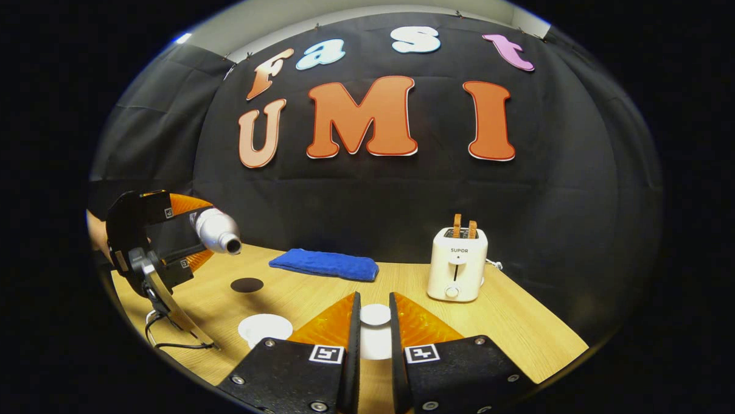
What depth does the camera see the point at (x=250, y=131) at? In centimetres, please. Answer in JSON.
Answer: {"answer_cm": 71.1}
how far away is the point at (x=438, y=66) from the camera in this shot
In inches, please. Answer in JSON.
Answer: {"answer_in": 18.0}
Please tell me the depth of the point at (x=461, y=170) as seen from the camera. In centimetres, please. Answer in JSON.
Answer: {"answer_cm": 53.0}
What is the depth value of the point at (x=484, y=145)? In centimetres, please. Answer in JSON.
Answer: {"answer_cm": 49.3}
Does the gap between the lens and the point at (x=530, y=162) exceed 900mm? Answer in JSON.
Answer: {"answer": false}
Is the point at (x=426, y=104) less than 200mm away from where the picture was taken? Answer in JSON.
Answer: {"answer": false}
